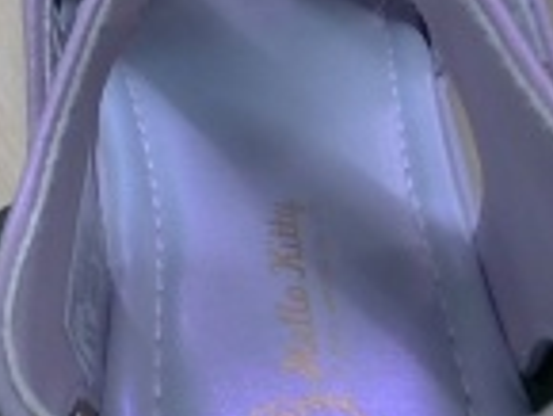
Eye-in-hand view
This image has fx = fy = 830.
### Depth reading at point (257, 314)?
9.7cm

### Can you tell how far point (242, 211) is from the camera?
10.8cm

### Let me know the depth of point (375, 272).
10.0cm

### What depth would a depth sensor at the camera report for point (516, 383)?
9.2cm

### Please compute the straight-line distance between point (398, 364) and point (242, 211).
2.9cm

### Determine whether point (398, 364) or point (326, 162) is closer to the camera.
point (398, 364)

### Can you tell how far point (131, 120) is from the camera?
12.1cm

